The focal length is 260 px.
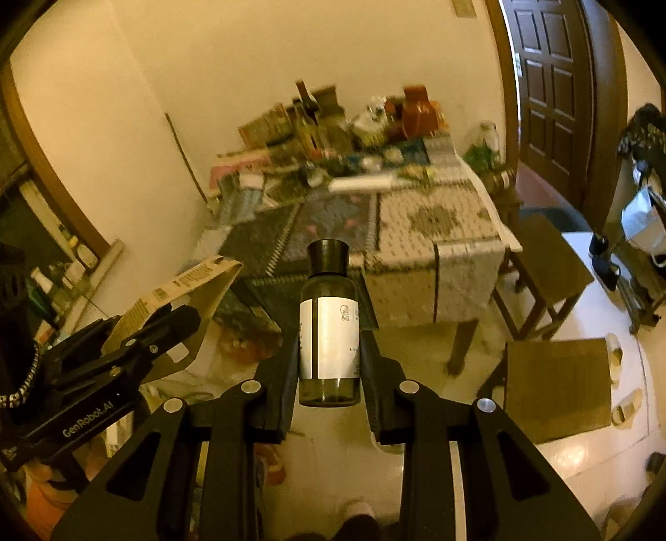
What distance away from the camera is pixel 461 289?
0.43 metres

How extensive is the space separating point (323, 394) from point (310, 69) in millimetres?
1020

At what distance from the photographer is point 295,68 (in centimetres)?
71.7

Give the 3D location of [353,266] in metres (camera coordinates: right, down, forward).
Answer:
(0.047, -0.015, 0.438)

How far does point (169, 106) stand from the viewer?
0.83 metres

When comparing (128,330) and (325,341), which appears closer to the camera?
(325,341)

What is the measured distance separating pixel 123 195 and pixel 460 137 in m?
1.38

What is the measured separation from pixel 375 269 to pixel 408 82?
778mm

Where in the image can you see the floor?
(591, 441)

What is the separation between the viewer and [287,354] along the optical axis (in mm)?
100

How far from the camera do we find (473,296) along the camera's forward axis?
446 millimetres

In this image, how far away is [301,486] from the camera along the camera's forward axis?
2.406ft

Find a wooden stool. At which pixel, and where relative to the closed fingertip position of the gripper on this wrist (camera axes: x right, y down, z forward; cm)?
(541,271), offset (62.5, -4.9, 41.6)

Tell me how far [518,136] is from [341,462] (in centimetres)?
148.8

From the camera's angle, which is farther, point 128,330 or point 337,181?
point 337,181

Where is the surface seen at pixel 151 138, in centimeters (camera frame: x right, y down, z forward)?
(-78.9, -62.0, 83.8)

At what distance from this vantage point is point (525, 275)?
0.57 metres

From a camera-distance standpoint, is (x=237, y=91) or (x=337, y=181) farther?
(x=237, y=91)

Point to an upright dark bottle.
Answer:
[329,333]

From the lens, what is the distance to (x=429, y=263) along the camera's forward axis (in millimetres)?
399
